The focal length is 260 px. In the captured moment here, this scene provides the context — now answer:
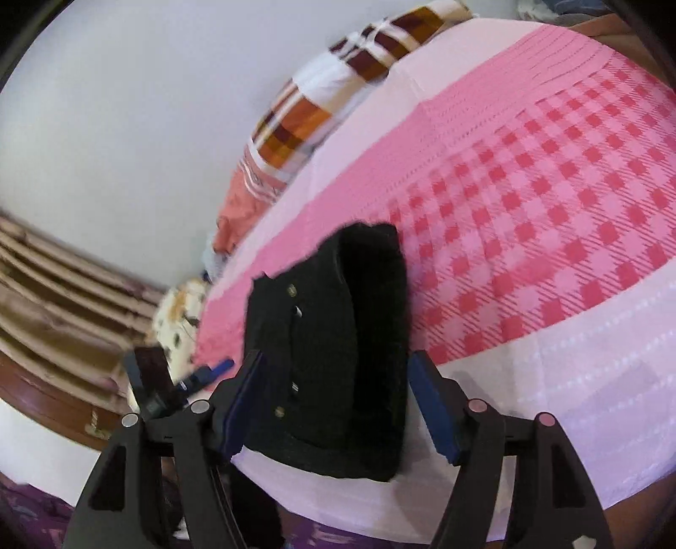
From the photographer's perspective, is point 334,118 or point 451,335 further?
point 334,118

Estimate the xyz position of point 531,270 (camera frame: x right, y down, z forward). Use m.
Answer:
(0.100, -0.008, 0.106)

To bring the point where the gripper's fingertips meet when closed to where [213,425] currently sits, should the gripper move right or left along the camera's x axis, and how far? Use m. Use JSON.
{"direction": "left", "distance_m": 0.039}

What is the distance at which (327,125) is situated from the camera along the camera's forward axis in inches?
16.68

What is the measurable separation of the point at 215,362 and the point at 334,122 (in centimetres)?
55.8

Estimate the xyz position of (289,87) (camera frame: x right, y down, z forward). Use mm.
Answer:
(-97, -406, 413)

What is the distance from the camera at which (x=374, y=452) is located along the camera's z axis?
0.129 metres

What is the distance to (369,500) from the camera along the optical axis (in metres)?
0.126

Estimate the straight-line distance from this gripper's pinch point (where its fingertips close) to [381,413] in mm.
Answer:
46

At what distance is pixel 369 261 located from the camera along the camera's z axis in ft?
0.543

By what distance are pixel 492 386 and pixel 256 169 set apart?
0.561 m

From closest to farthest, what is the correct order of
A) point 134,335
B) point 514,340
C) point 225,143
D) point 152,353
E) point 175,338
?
point 514,340
point 152,353
point 225,143
point 175,338
point 134,335

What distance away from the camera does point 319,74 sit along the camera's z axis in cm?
36.7

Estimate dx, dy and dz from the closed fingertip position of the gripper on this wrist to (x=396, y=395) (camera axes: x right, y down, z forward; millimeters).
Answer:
(33, 26, 7)

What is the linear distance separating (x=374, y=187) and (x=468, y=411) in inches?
9.19

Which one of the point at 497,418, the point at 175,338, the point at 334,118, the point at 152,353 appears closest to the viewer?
the point at 497,418

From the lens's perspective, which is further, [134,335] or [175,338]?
[134,335]

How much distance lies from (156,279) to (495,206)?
4.472 feet

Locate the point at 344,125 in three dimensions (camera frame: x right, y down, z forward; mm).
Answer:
(14, -287, 403)

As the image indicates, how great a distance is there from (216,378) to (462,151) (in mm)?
399

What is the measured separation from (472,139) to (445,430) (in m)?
0.200

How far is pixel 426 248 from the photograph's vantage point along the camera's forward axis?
17.2 cm

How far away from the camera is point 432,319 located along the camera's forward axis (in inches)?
5.91

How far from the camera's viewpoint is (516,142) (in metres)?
0.126

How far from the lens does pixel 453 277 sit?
14.7 centimetres

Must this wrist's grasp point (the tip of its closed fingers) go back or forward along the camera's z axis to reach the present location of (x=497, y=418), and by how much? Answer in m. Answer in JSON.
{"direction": "back", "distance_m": 0.068}
